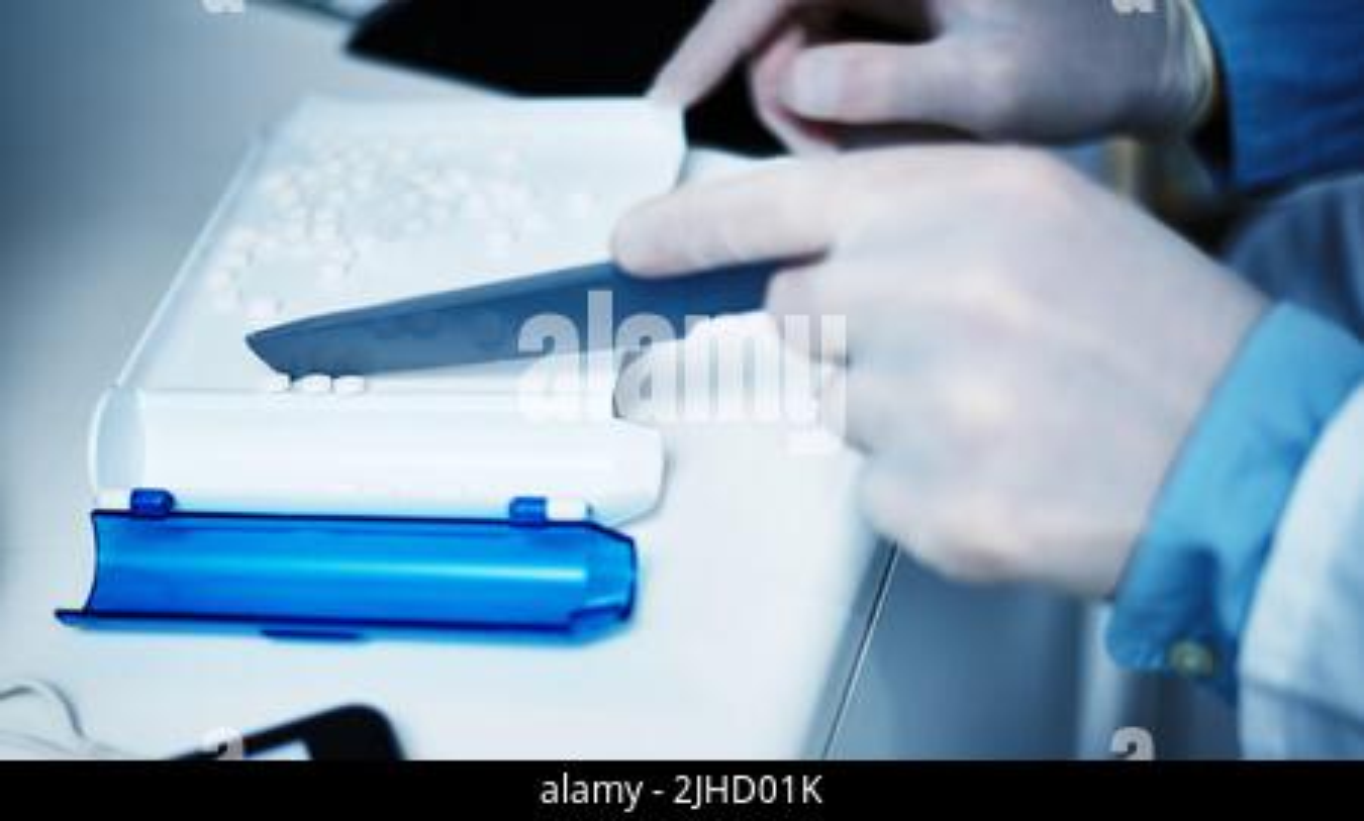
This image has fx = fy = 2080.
Roughly how long would you say the blue tray lid @ (356, 571) is?
(A) 7.2 centimetres (B) 15.0 centimetres (C) 10.4 centimetres
Answer: (B) 15.0 centimetres
Estimate depth: the blue tray lid @ (356, 571).
(A) 34.1 centimetres (B) 58.4 centimetres
Answer: (B) 58.4 centimetres
